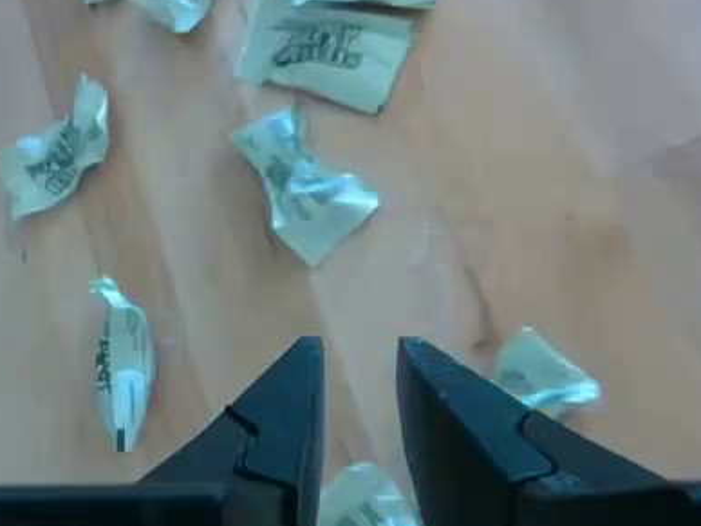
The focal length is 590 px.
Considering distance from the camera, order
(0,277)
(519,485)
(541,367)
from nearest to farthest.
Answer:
(519,485) → (541,367) → (0,277)

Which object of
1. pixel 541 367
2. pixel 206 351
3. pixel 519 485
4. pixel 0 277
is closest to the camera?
pixel 519 485

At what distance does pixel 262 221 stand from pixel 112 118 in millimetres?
77

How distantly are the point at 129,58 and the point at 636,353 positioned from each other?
202 millimetres

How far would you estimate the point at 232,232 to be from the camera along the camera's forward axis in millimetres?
194

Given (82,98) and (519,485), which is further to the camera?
(82,98)

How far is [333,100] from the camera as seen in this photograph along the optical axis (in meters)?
0.199

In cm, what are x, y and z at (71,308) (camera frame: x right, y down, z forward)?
(-9.8, 1.6, 20.0)

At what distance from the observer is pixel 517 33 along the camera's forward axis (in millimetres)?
191

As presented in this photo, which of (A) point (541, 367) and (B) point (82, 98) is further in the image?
(B) point (82, 98)

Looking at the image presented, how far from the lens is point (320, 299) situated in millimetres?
182

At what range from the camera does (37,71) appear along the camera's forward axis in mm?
233

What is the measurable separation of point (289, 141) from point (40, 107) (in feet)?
0.371

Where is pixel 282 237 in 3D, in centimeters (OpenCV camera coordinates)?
(-2.1, -0.8, 18.1)

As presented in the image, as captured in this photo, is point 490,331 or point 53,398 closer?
point 490,331

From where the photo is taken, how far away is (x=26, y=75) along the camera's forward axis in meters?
0.234

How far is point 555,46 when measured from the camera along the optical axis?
18.7cm

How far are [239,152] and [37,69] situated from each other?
0.103 m

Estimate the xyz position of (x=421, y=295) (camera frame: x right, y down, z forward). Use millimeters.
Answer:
(21, 10, 176)

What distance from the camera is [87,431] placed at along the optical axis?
187 millimetres

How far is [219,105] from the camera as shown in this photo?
20.9 cm

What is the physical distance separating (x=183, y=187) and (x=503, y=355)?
0.119 meters

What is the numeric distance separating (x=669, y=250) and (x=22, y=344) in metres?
0.207
